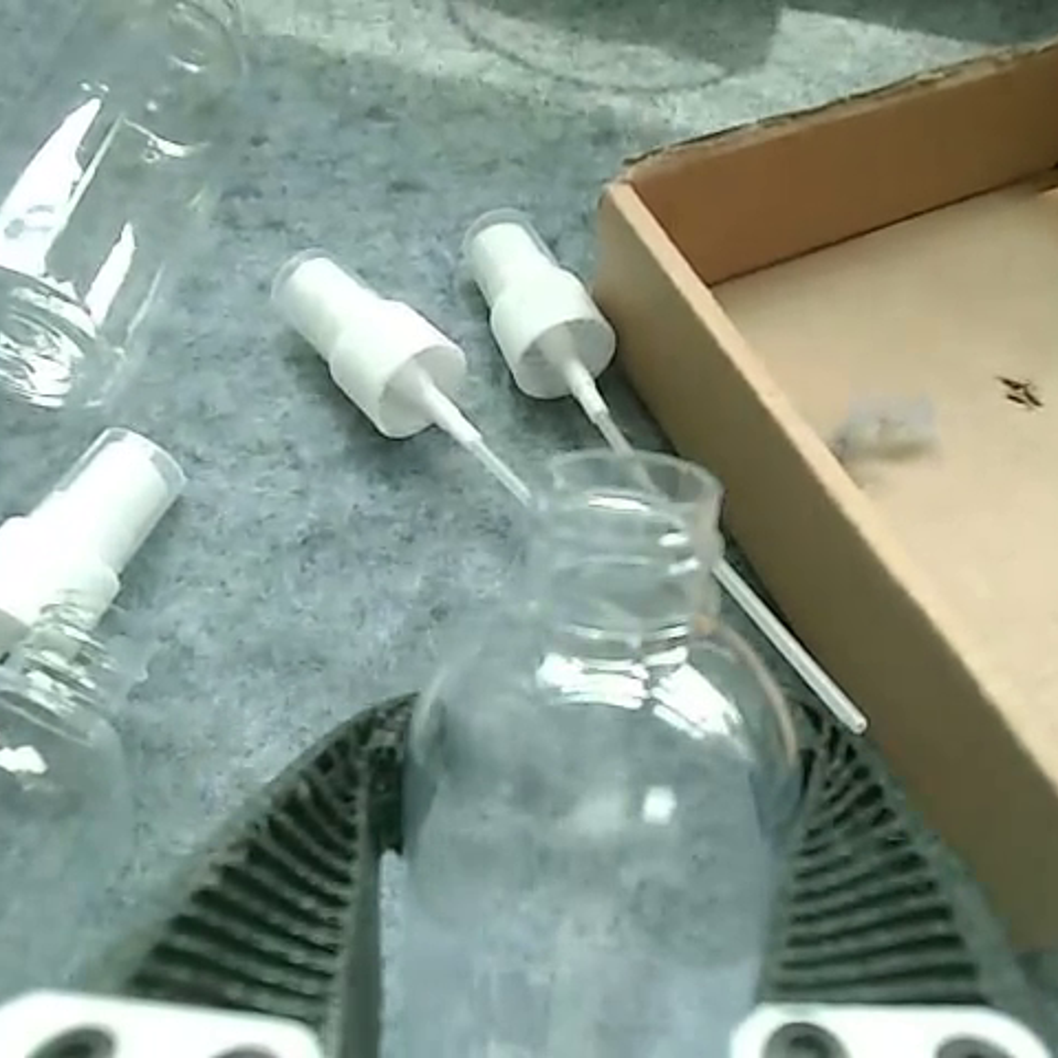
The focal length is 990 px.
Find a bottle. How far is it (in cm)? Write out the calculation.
Position in the image: (600, 803)
Edges: (409, 753), (797, 760)
Span in the image = √((797 − 409)² + (760 − 753)²) = 388 px
Physical span ≈ 4.2 cm
Depth = focal length × physical span ÷ span in the image = 990 × 4.2 ÷ 388 = 10.7 cm
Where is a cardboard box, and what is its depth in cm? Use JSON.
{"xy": [997, 236], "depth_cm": 24.9}
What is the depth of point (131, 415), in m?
0.203
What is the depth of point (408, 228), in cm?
23.7
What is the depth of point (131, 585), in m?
0.185
